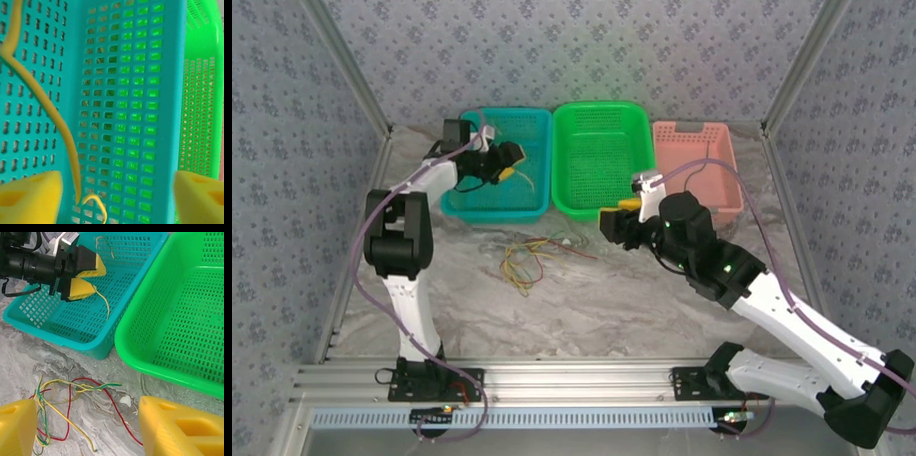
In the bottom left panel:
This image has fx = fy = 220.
Taken left-right from the claw, the green basket at (130, 323) is located 7.6 centimetres to the right.
In the gripper's forward direction, the gap from the tips to the green basket at (130, 323) measures 27.1 centimetres.
